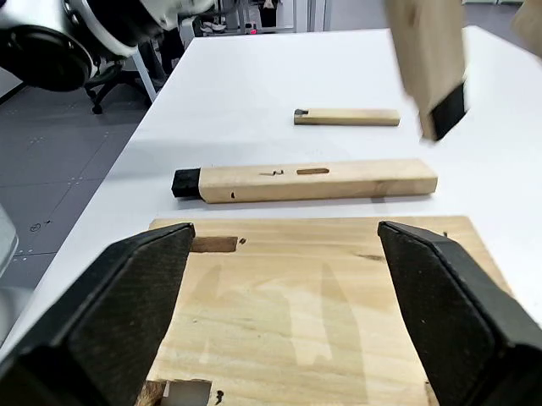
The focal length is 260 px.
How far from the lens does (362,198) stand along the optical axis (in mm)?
244

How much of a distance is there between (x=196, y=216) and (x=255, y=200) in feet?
0.185

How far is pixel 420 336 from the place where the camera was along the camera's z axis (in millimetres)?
73

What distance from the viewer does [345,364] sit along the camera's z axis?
0.421 ft

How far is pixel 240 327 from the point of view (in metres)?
0.142

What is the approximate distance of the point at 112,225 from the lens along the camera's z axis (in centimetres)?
23.1

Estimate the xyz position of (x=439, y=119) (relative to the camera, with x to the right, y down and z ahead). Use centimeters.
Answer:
(9.4, -5.7, 15.5)

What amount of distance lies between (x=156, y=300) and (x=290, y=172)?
0.185 meters

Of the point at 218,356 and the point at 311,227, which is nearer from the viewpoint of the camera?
the point at 218,356

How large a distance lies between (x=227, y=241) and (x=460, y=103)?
0.174 meters

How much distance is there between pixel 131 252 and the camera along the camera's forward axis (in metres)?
0.066

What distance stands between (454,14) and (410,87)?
0.038m

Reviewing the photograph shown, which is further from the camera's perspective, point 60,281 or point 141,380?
point 60,281

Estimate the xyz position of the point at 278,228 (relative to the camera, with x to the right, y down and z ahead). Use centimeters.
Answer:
(-0.2, 1.0, 19.5)

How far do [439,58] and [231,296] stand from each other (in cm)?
17.7

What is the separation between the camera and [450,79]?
145mm

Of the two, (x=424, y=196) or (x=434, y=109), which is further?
(x=424, y=196)

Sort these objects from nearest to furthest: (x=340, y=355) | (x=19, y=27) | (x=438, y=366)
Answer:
1. (x=438, y=366)
2. (x=340, y=355)
3. (x=19, y=27)

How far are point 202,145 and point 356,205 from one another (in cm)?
20.0

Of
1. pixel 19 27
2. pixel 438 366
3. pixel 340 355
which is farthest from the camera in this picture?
pixel 19 27

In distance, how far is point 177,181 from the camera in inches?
9.38

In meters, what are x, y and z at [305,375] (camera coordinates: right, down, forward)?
(0.012, 0.078, 0.126)

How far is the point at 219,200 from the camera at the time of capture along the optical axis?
24.0cm
